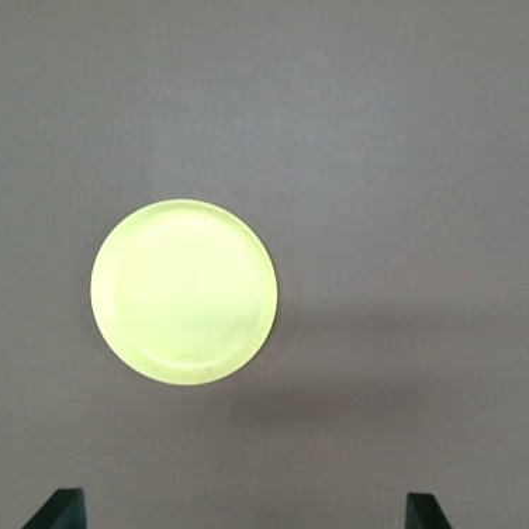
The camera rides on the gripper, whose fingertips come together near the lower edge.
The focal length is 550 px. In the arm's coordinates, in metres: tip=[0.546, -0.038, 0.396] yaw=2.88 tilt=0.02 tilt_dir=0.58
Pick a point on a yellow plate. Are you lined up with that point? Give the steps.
Yellow plate: pixel (185, 279)
Going straight down, the gripper lands at: (278, 312)
Gap right in the picture ≈ -0.095 m
Gap up in the picture ≈ 0.035 m
Picture right, in the arm's axes = (cos(yaw), sin(yaw)) = (cos(2.88), sin(2.88)) = (-0.966, 0.259)
Picture up, in the arm's axes = (-sin(yaw), cos(yaw)) = (-0.259, -0.966)
Move = gap right * picture right + gap up * picture up = -0.095 * (-0.966, 0.259) + 0.035 * (-0.259, -0.966) = (0.083, -0.058) m
Goal = tip + move = (0.546, -0.038) + (0.083, -0.058) = (0.629, -0.096) m
Length of the move = sqrt(0.083^2 + (-0.058)^2) = 0.101 m
Lined up (within 0.02 m)? 0.101 >= 0.02, so no
